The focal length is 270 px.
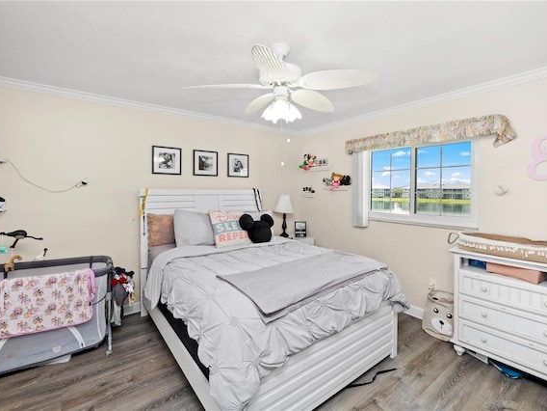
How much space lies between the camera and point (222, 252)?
271 centimetres

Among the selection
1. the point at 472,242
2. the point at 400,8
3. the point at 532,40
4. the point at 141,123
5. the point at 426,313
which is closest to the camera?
the point at 400,8

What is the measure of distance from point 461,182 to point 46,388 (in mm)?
3932

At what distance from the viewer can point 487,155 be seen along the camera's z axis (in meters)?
2.49

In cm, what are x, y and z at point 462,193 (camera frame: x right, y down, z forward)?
(194, -12, 274)

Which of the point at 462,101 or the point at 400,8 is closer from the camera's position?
the point at 400,8

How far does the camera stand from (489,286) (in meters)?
2.15

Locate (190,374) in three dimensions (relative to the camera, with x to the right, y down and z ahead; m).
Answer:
(-0.56, 1.14, 1.86)

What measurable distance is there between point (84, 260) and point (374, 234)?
3.19 meters

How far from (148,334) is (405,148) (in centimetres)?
345

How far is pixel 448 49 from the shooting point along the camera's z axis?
1894mm

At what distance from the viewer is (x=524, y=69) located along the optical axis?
2.17 meters

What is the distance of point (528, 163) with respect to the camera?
2254 mm

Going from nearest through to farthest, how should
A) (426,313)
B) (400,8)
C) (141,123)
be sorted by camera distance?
(400,8), (426,313), (141,123)

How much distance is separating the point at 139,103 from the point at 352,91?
2357mm

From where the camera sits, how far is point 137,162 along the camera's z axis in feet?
10.6

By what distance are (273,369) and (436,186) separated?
2586mm

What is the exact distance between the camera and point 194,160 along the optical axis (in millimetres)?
3604

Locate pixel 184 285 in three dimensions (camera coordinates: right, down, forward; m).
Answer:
(-0.64, 0.57, 1.99)

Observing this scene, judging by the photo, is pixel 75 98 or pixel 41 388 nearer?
pixel 41 388

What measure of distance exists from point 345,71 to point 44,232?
309 centimetres

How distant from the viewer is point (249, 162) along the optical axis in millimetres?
4072

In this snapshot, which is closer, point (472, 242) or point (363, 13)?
point (363, 13)
